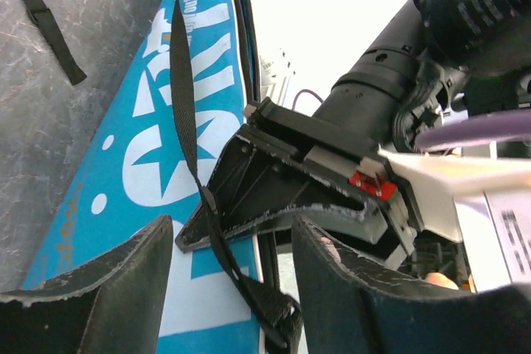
1. Does the part of the blue cover @ 133,184 fall inside the left half of the frame?
(1) yes
(2) no
1
2. Does moving the blue cover @ 133,184 to the image centre require increasing its x-coordinate?
(1) no
(2) yes
2
